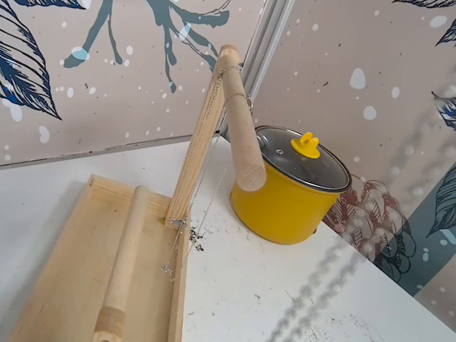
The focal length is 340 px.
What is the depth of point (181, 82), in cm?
69.1
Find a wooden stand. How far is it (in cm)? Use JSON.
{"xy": [111, 327], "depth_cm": 19.8}
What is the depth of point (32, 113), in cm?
52.4
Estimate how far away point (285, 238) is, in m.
0.55
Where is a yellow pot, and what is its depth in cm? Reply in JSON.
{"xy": [283, 210], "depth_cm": 51.8}
